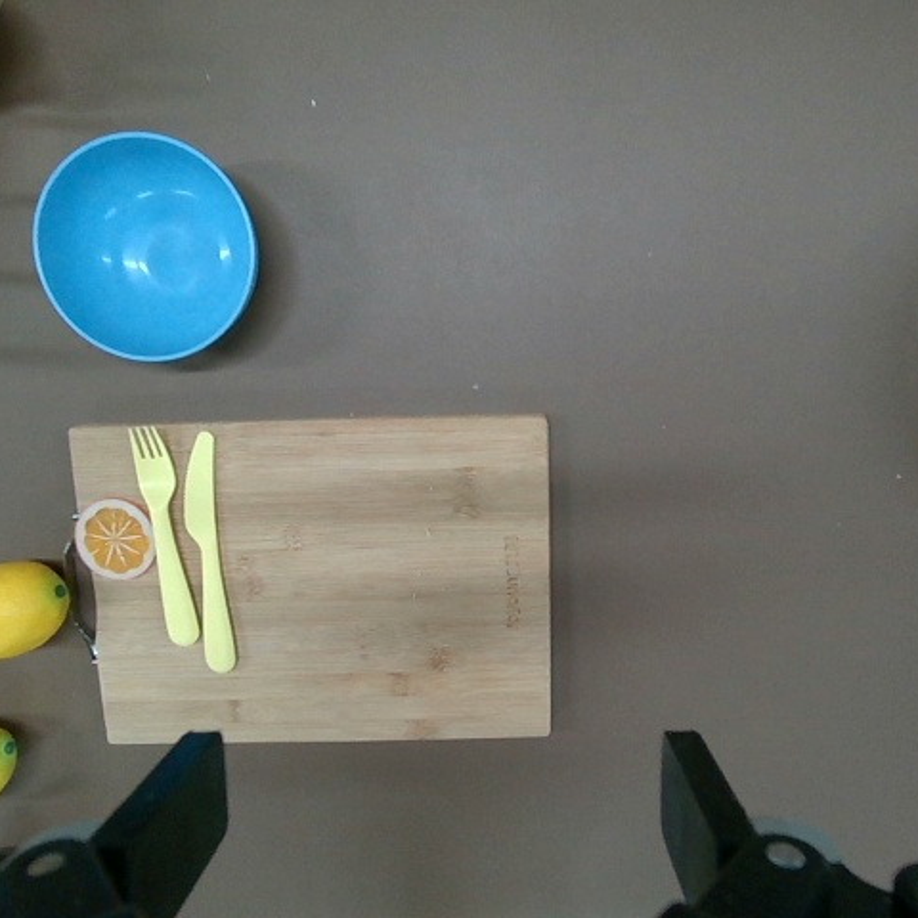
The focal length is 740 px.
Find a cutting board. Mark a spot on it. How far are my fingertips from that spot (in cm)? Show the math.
Where the fingertips would meet: at (445, 747), depth ≈ 16.4 cm
Cutting board: at (352, 574), depth ≈ 52.4 cm
Ahead = object depth − fingertip depth = 52.4 − 16.4 = 36.0 cm
Right of the fingertips ≈ -8.8 cm
Down from the fingertips ≈ 1.4 cm
Total distance = √(ahead² + right² + down²) = √(36.0² + (-8.8)² + 1.4²) = 37.1 cm
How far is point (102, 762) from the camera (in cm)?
56.3
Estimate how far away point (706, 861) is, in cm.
11.7
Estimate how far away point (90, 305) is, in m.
0.468
